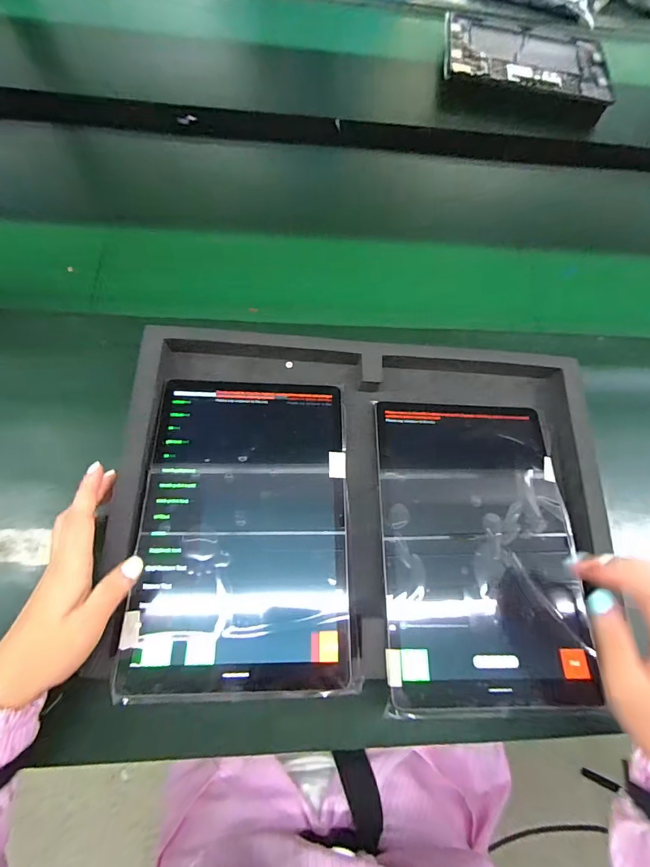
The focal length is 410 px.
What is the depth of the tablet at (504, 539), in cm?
35.0
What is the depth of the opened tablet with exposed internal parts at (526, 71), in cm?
63.2
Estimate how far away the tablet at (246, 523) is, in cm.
33.7
